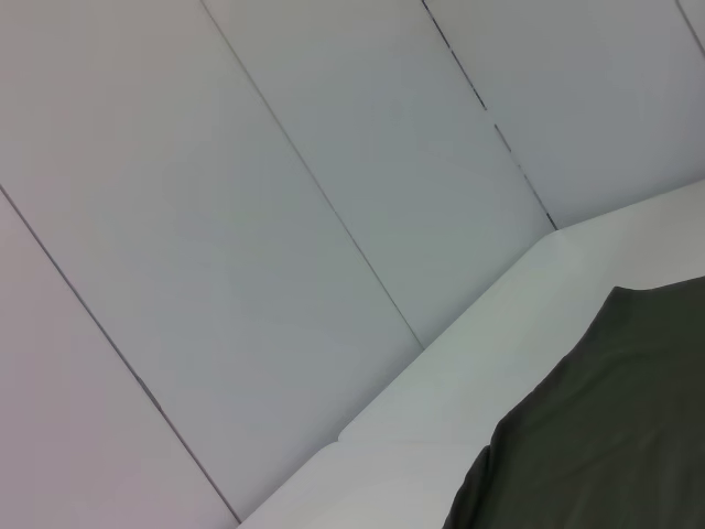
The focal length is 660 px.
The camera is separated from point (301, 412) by 0.94 m.
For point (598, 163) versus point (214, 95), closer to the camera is point (214, 95).
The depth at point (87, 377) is 0.80 m.
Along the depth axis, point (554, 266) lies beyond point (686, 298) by 0.36 m.
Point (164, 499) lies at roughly 0.83 m from the camera.
